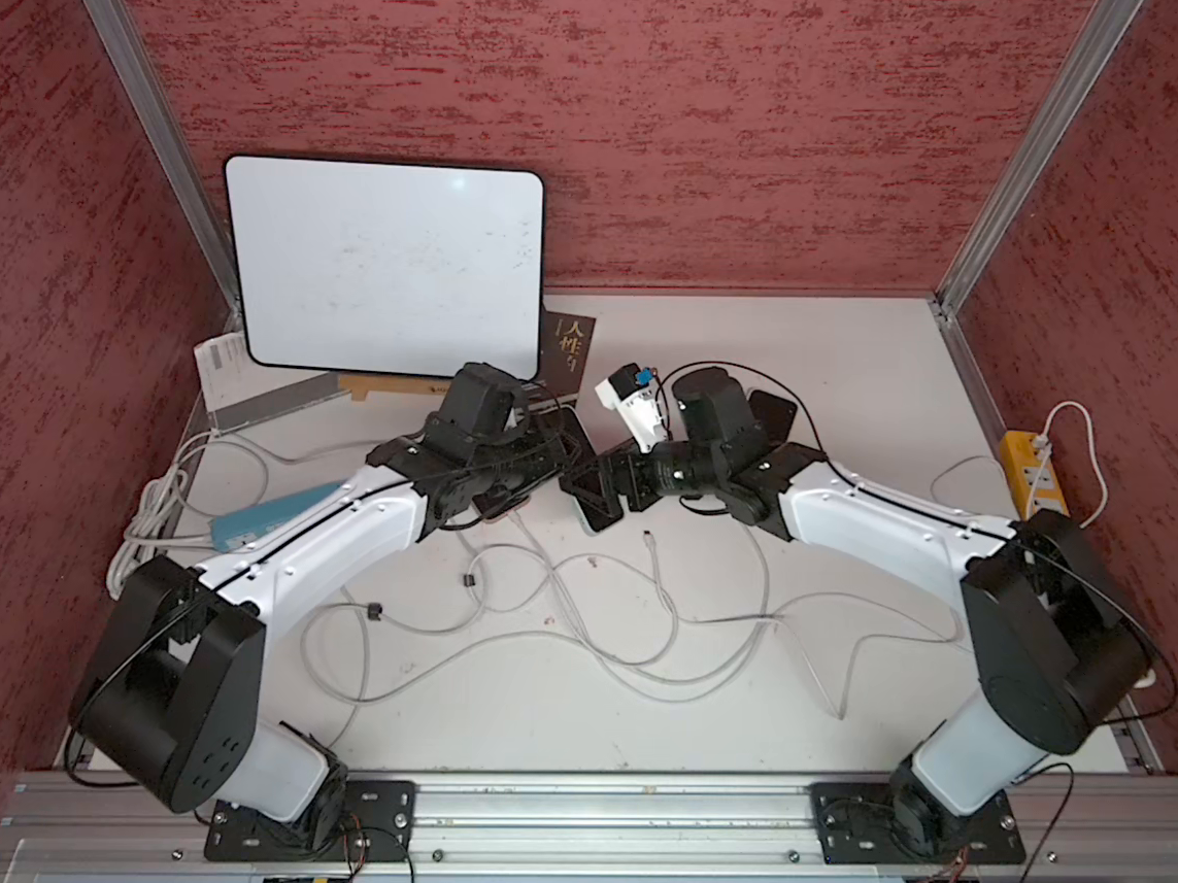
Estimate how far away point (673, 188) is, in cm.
111.2
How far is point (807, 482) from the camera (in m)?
0.631
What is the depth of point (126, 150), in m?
0.969
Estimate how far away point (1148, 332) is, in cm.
85.9
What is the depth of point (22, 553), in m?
0.777
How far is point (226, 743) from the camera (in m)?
0.449
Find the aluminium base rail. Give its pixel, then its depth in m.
(698, 829), 0.765 m
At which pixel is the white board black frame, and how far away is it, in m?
(343, 265), 1.007 m
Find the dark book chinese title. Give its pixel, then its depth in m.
(567, 336), 1.160 m
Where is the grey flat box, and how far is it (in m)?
(241, 396), 1.086 m
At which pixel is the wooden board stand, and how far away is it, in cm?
(360, 386), 108.8 cm
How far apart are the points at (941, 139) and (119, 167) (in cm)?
110.5
